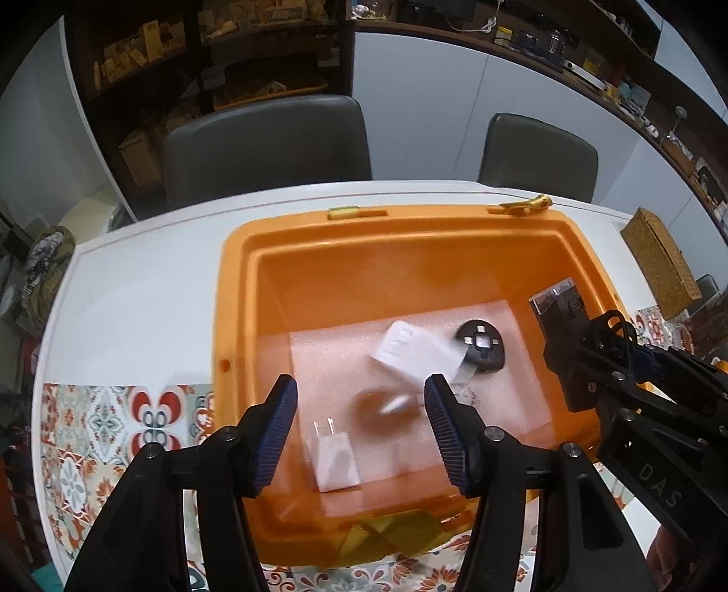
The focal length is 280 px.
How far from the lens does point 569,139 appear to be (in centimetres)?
39.5

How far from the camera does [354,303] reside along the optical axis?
248 millimetres

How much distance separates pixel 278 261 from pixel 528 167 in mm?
528

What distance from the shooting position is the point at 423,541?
0.273 ft

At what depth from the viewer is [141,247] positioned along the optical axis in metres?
0.340

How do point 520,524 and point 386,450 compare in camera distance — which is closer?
point 520,524

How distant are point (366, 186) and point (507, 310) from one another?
0.918 feet

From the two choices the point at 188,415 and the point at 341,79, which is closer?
the point at 188,415

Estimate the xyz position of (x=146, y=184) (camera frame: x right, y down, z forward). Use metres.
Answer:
(-0.812, -0.477, 0.750)

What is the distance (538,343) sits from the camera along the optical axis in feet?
0.847

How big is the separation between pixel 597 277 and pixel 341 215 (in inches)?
8.48

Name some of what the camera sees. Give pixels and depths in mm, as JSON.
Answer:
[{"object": "round black gadget", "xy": [479, 348], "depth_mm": 248}]

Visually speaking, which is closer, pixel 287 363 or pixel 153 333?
pixel 287 363

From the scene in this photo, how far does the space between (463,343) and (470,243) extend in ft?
0.322

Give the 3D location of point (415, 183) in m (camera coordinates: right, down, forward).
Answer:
(0.091, -0.210, 0.426)

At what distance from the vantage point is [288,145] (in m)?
0.409

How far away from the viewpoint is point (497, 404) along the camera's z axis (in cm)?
24.9

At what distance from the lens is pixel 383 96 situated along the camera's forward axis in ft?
1.965
